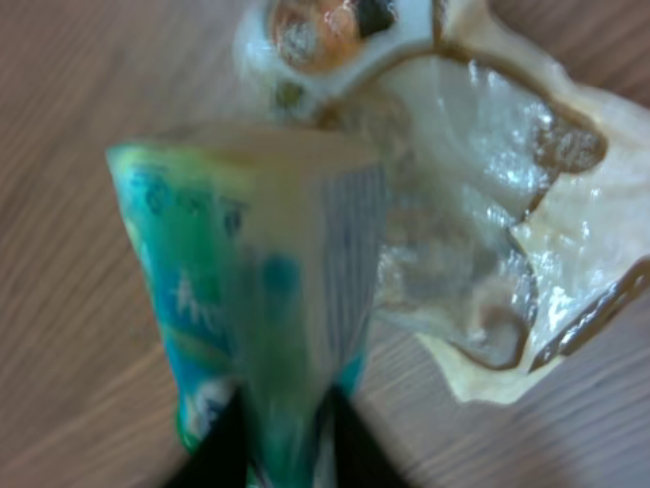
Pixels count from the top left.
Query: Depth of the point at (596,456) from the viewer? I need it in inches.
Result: 10.7 in
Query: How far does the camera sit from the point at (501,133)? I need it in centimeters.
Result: 15.7 cm
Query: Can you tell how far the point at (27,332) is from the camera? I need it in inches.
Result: 10.3 in
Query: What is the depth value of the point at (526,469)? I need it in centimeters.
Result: 28.2 cm
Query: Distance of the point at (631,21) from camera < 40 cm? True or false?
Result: true
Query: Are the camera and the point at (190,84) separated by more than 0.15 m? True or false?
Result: true
